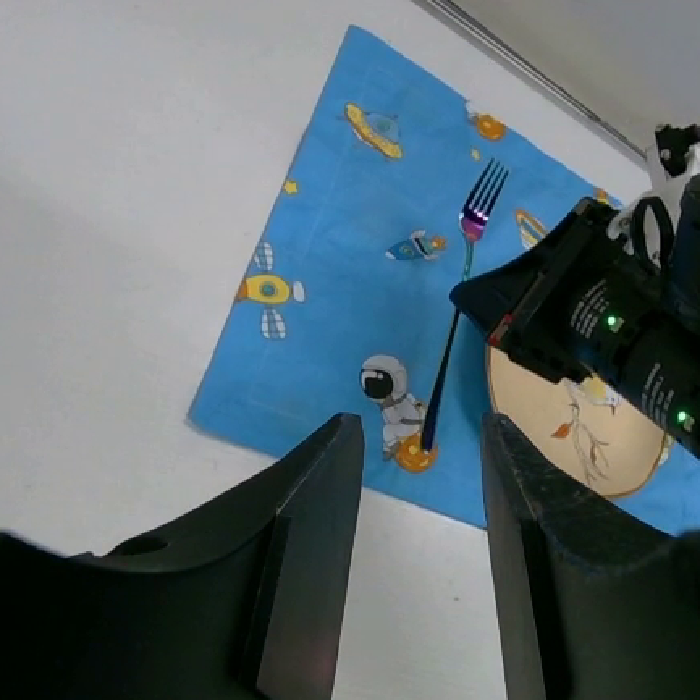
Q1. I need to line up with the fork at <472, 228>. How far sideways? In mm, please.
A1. Right 32 mm

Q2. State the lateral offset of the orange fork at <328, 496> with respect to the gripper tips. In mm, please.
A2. Not in this picture

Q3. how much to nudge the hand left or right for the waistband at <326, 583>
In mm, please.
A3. Can't see any waistband

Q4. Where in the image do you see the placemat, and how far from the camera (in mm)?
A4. <325, 265>, 438 mm

